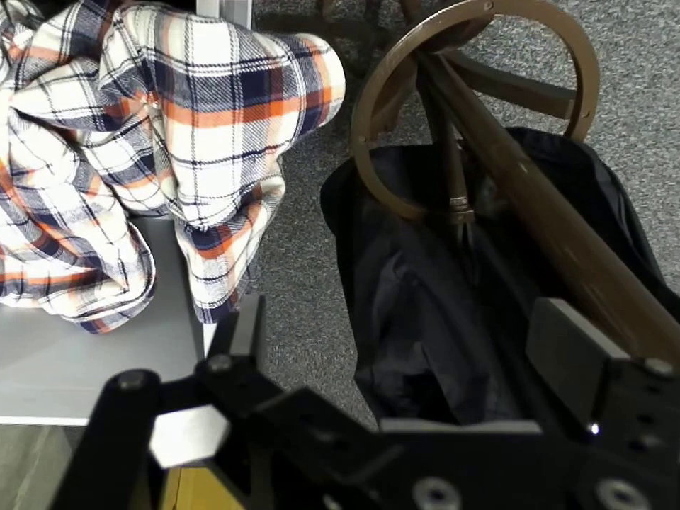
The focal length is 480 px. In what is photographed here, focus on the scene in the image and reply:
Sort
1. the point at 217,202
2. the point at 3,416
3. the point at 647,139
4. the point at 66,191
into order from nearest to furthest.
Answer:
the point at 217,202 → the point at 66,191 → the point at 3,416 → the point at 647,139

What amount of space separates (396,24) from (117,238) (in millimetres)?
745

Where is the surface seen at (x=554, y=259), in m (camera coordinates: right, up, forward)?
(0.172, -0.004, 0.408)

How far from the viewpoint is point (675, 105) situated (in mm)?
1230

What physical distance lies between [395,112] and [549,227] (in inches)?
11.75

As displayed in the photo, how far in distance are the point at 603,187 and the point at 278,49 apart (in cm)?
32.4

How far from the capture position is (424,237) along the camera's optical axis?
58.1 centimetres

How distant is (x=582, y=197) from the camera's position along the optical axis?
1.587 ft

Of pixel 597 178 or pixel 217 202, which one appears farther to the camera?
pixel 597 178

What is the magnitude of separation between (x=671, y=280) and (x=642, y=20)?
899 millimetres

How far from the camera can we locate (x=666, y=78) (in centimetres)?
118.3

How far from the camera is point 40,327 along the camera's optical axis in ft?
2.202

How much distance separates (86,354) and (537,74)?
1084 mm

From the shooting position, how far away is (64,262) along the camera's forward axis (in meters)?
0.586

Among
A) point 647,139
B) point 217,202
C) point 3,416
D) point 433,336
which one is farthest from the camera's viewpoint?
point 647,139

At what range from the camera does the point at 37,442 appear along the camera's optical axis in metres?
1.669

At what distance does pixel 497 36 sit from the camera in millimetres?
1071

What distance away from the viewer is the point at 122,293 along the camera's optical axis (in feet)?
2.066

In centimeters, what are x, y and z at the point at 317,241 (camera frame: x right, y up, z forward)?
(-6.6, 3.8, 138.3)

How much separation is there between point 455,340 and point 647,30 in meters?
1.028

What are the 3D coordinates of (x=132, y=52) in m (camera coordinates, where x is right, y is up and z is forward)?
(-0.187, 0.183, 0.423)

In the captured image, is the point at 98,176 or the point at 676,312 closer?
the point at 676,312
